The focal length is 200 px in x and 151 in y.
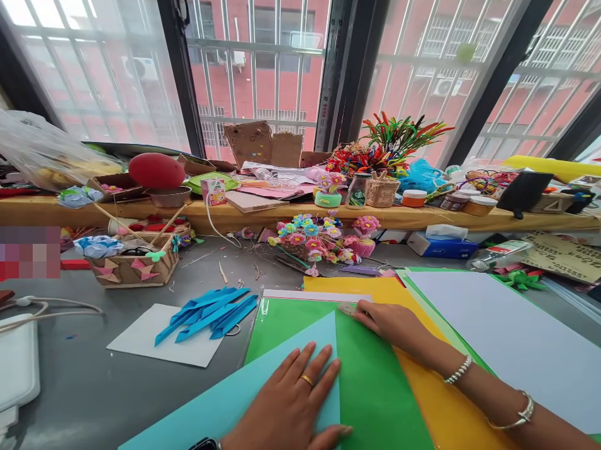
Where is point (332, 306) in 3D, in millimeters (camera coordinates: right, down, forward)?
(57, 197, 366)

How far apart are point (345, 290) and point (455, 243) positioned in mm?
381

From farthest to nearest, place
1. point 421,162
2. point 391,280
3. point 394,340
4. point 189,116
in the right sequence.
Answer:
point 189,116
point 421,162
point 391,280
point 394,340

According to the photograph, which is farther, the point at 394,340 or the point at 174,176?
the point at 174,176

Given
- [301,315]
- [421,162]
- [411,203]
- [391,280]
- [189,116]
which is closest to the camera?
[301,315]

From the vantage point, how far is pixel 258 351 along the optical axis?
0.28 m

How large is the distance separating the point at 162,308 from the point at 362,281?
37.8cm

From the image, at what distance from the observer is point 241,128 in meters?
0.94

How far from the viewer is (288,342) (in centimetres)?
29.3

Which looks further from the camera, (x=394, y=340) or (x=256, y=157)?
(x=256, y=157)

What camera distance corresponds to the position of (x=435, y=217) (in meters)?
0.55

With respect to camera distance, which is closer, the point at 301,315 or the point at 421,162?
the point at 301,315

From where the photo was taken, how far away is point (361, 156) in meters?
0.78

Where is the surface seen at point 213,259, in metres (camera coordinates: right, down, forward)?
(-0.209, 0.109, 0.479)

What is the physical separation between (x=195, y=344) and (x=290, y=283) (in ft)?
0.63

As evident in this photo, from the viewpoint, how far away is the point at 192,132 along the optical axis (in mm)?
933

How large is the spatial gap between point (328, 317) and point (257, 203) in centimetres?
36.5

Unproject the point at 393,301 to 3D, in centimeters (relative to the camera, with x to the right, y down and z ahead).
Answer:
(17.5, 19.3, 38.5)

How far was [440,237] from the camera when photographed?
1.864 ft

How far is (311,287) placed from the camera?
405 millimetres

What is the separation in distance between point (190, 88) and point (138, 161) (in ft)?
2.39

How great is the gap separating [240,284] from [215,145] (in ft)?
3.42

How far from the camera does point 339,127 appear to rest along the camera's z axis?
94.8 cm
